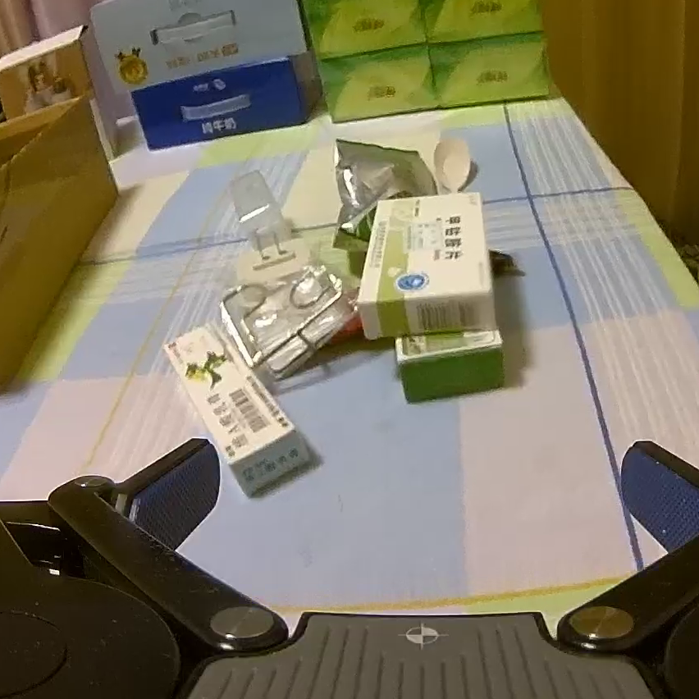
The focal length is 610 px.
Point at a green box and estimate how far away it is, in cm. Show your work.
Pixel: (451, 363)
Edge pixels: (398, 372), (504, 358)
Size in the image = sqrt((504 - 398)^2 + (372 - 358)^2) = 107 px
Physical size ≈ 5.7 cm
Distance from the camera = focal length * physical size / size in the image = 610 * 5.7 / 107 = 32.5 cm
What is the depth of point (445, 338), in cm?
32.8
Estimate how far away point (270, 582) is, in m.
0.254
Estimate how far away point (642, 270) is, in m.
0.402
